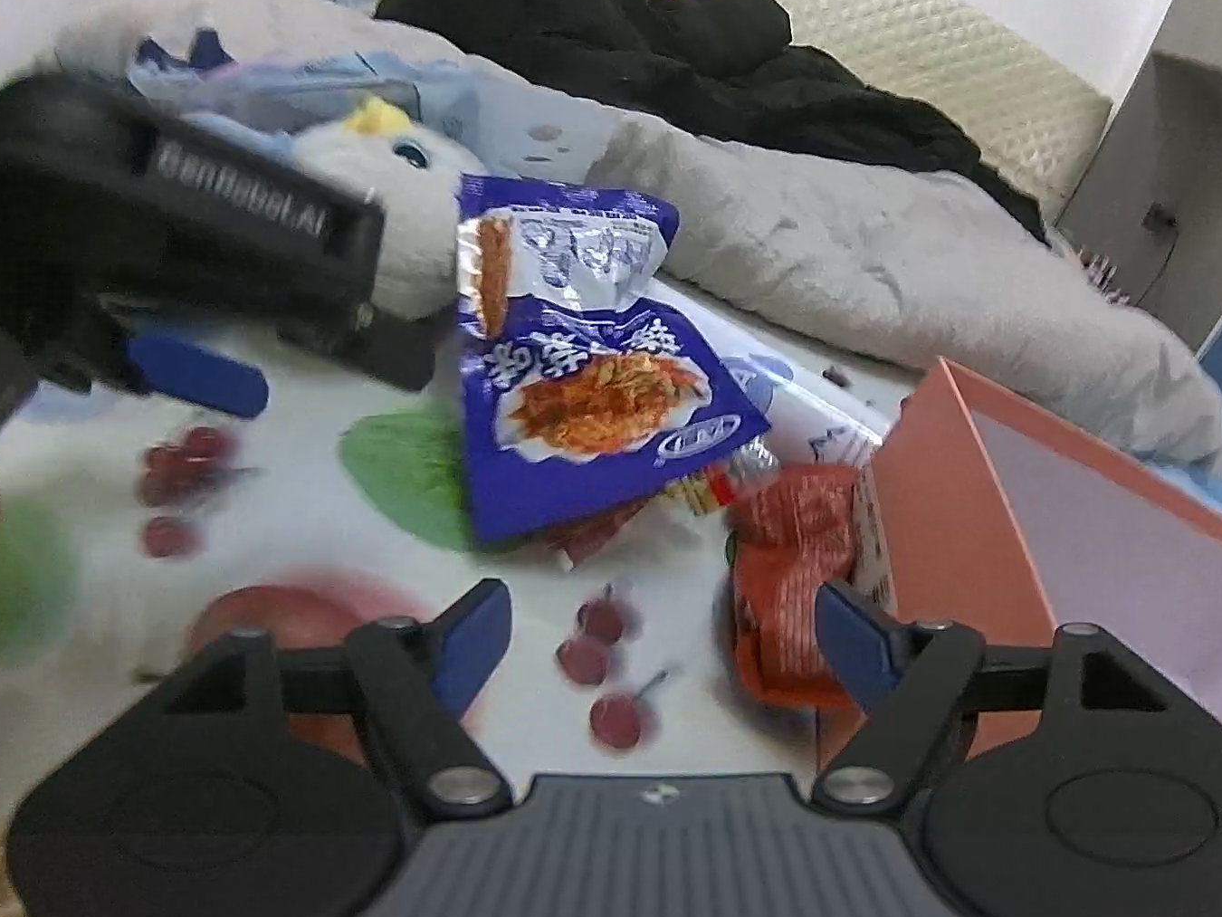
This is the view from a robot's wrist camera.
<question>Which half of the frame is the better place to drop a tool that must not touch the part of the orange box at [1002, 519], right or left?</question>
<answer>left</answer>
<question>Would the test x < width / 2 evaluate to true for the orange box at [1002, 519]?</question>
<answer>no</answer>
<question>Suppose the picture is reflected across a vertical line. Would the red-orange snack packet at [796, 527] then sit to the right or left of the blue packet at [595, 396]?</question>
<answer>left</answer>
